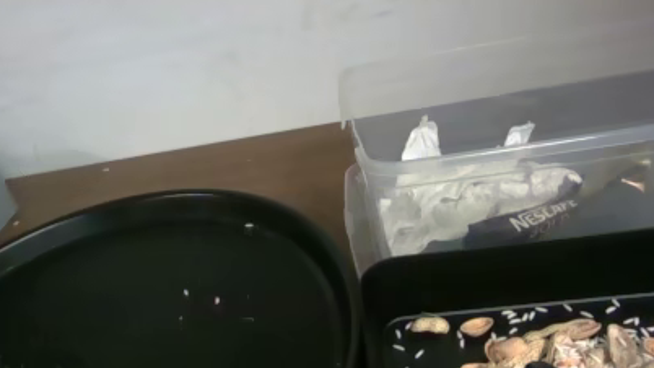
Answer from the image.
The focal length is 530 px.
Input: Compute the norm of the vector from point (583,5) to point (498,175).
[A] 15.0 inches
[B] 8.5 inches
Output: [A]
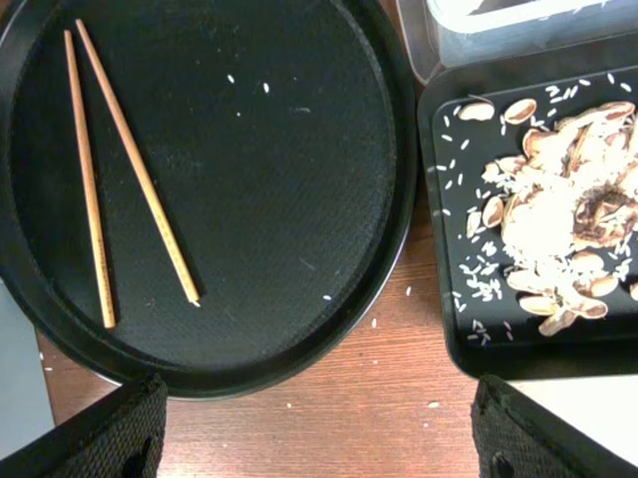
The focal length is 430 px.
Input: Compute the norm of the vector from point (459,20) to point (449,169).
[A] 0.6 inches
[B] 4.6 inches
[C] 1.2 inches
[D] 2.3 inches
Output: [B]
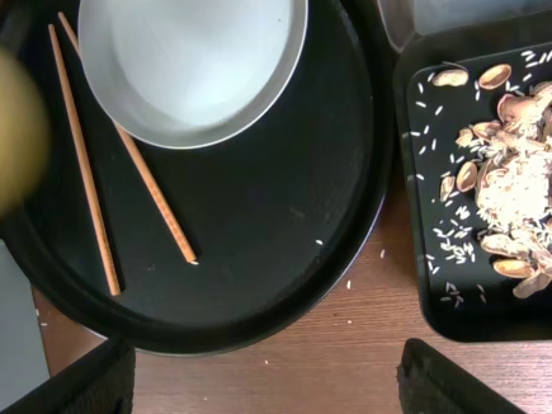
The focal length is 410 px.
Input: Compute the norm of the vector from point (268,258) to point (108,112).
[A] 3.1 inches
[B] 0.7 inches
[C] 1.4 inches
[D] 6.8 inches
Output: [D]
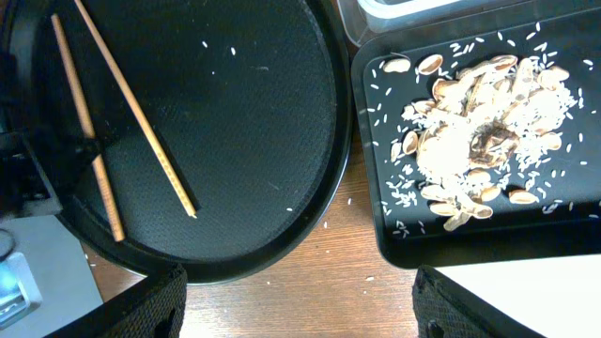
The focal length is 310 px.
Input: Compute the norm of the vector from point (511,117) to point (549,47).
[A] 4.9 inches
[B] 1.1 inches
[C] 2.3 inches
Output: [C]
